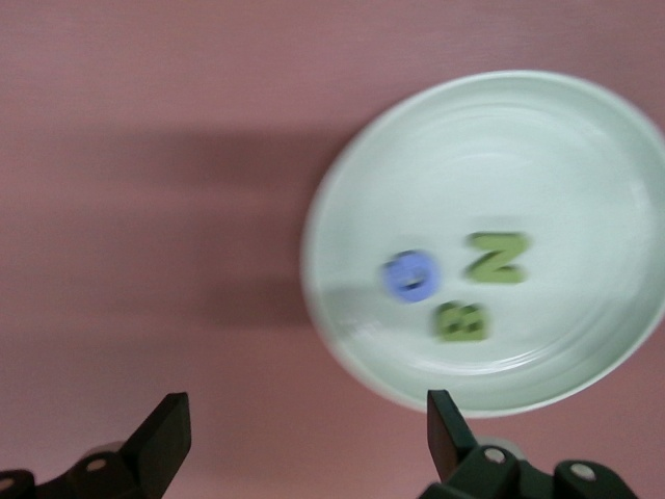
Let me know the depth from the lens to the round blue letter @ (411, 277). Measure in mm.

237 millimeters

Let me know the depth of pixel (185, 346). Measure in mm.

275 millimeters

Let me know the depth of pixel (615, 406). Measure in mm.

268 millimeters

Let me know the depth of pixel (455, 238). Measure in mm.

234 millimeters

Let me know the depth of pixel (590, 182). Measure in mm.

217 millimeters

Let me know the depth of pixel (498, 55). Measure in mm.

204 millimeters

